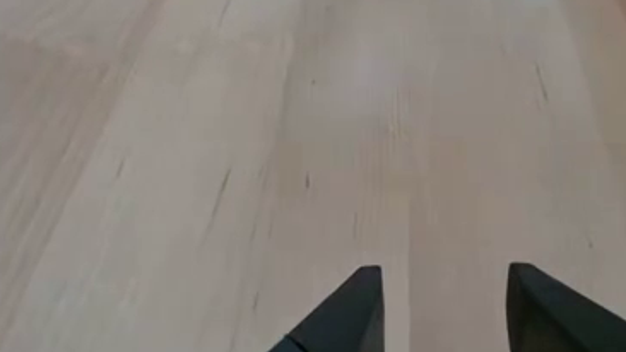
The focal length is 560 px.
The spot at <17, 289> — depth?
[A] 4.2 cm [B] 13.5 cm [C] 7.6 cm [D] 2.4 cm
B
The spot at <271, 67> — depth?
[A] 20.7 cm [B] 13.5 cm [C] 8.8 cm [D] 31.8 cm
A
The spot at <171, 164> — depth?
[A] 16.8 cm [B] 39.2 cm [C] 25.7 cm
A
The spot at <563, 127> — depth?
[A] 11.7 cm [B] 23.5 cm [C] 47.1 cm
B
